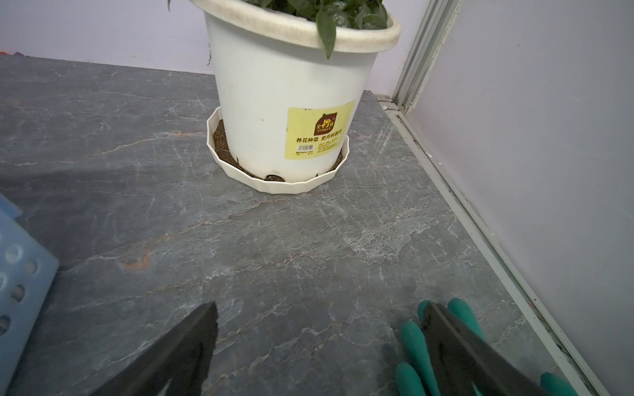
How far does the camera sit from the spot at pixel (271, 254)? Report lengths in centimeters. Round it. Just the number.
19
nearer the camera? the spot at pixel (222, 82) or the spot at pixel (296, 45)
spot at pixel (296, 45)
How far is the spot at pixel (395, 113) from where the picture was taken? Report lengths in centimeters. Round it. Just the number.
43
What is the distance between the camera and the spot at pixel (197, 148)? Report lengths in centimeters. Round it. Just the number.
25
